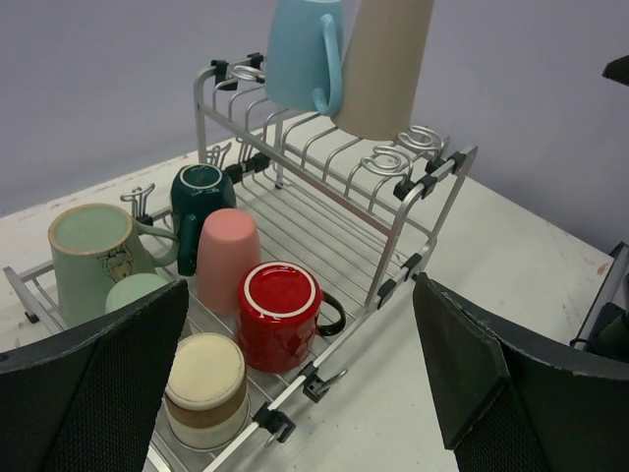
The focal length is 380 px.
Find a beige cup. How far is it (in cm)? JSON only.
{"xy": [206, 398], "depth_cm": 28.7}
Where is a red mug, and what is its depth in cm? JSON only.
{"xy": [280, 297], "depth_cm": 36.8}
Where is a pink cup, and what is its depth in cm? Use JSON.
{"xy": [230, 241], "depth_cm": 38.3}
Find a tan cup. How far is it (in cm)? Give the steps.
Position in the image: (387, 43)
Edge pixels: (345, 58), (419, 73)
Span in the image = sqrt((419 - 345)^2 + (73 - 58)^2) = 76 px
Physical span: about 7.2 cm
Depth = focal length * physical span / span in the image = 380 * 7.2 / 76 = 36.0 cm
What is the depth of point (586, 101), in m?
0.674
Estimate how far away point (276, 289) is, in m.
0.375
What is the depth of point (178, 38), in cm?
64.1
